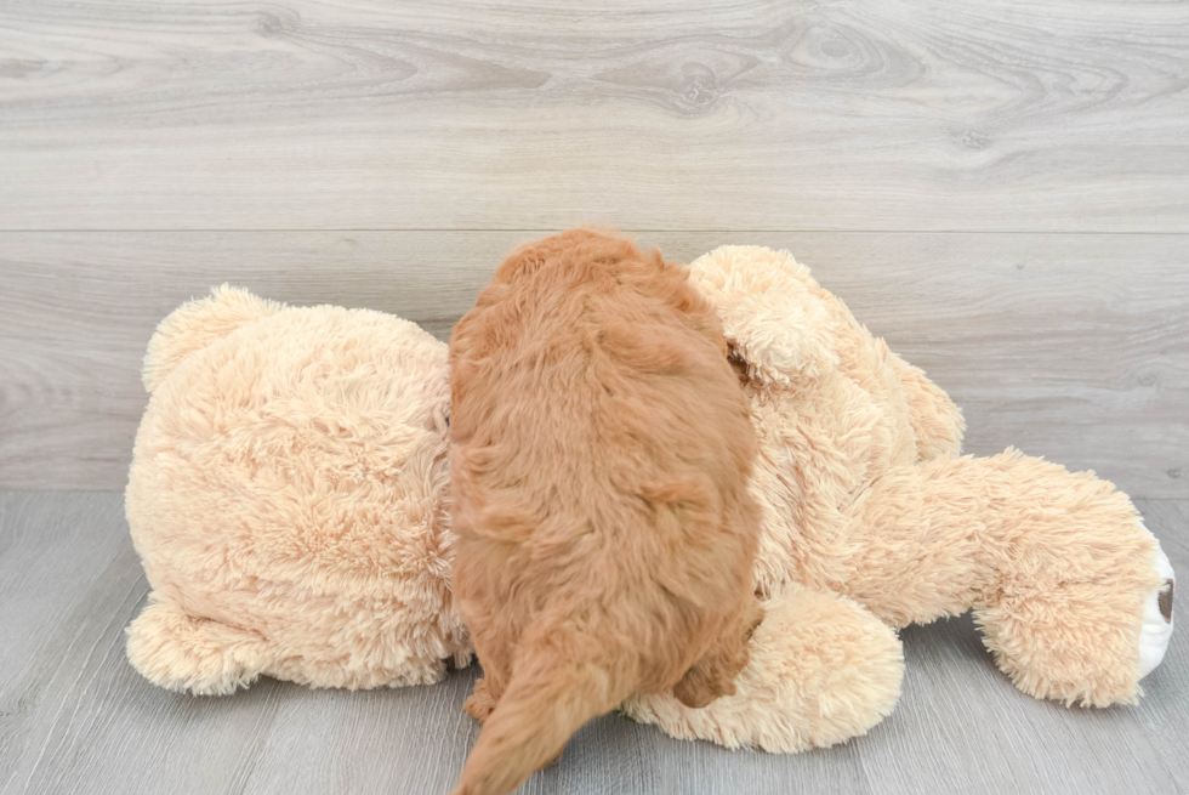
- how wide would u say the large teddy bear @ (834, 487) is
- about 13.8in
